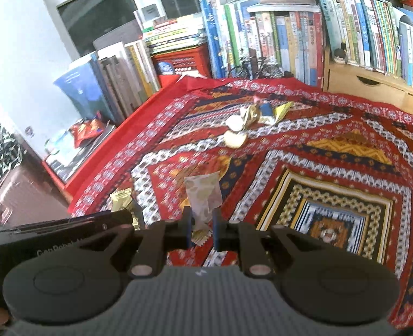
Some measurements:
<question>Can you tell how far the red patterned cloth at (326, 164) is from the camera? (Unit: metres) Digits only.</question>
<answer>0.334</answer>
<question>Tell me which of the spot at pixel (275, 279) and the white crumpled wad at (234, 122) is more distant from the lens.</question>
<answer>white crumpled wad at (234, 122)</answer>
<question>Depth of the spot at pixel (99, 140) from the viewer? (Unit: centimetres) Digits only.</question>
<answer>50.1</answer>
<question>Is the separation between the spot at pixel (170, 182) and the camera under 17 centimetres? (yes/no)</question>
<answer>No</answer>
